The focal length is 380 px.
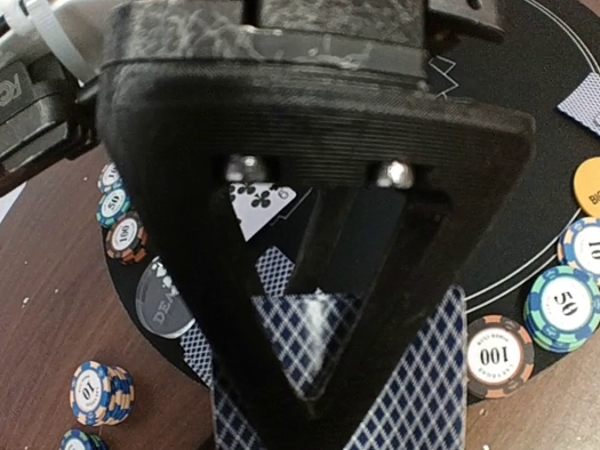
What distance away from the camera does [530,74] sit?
0.770 ft

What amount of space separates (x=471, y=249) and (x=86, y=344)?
29.2cm

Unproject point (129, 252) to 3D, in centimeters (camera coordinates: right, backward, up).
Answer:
(-12.4, -26.2, -1.9)

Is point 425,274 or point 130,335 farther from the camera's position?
point 130,335

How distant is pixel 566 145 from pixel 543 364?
13.9 centimetres

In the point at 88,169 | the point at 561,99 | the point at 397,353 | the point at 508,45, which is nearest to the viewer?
the point at 397,353

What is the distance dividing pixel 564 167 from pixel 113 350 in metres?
0.325

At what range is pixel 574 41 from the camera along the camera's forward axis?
237 mm

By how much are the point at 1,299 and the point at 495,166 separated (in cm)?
46.1

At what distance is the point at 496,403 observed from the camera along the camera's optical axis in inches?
6.08

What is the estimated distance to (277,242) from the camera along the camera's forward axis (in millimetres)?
237

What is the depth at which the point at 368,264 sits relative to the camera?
0.210 meters

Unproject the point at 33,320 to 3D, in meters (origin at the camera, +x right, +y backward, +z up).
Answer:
(-0.251, -0.294, -0.085)

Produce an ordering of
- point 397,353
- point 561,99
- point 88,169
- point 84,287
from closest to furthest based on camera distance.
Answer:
point 397,353 < point 561,99 < point 84,287 < point 88,169

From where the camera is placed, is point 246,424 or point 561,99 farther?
point 561,99

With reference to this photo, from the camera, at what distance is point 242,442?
6.8 centimetres

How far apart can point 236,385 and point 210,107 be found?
47mm

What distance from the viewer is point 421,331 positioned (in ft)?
0.221

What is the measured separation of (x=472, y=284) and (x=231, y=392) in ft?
0.508

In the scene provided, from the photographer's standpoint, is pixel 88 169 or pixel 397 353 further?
pixel 88 169

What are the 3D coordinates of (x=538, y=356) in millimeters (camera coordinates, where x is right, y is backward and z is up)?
(116, -154, -64)

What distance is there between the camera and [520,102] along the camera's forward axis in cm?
22.6

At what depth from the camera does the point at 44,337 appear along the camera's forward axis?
280 mm
